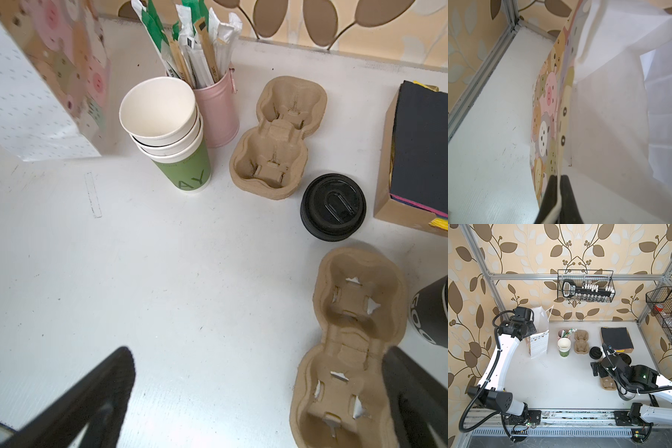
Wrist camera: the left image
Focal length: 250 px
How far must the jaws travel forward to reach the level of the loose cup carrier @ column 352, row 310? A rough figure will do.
18 cm
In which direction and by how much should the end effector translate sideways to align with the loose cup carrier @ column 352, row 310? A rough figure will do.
right by 13 cm
